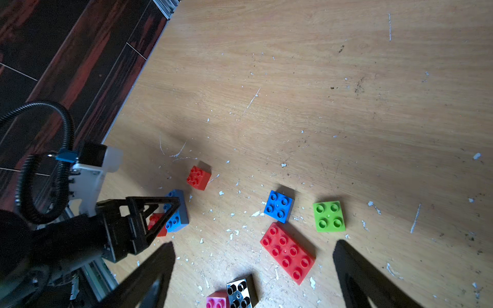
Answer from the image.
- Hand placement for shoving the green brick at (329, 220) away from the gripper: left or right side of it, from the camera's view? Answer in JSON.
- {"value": "left"}
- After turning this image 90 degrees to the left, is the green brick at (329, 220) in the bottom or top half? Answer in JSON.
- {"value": "top"}
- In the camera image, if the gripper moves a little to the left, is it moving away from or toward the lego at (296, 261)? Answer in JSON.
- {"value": "away from"}
